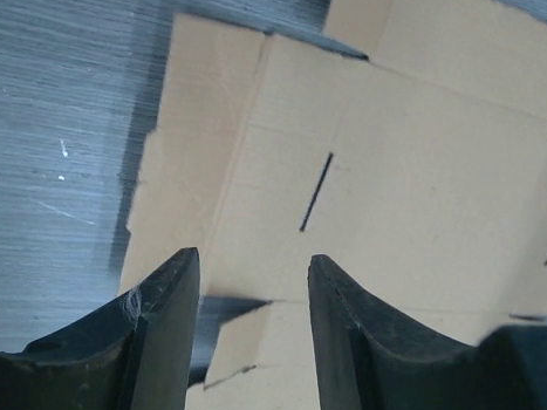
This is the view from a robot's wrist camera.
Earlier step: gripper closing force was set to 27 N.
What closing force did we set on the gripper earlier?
The gripper closing force was set to 27 N.

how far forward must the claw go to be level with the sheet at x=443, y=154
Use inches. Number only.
6.1

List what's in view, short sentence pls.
A flattened piece of brown cardboard, a grey wood-grain surface and two black gripper fingers are in view.

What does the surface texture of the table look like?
It has a grey, streaky wood-grain look with a few light scratches.

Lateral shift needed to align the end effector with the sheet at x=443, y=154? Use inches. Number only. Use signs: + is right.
5.4

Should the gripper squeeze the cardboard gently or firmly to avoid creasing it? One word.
Gently

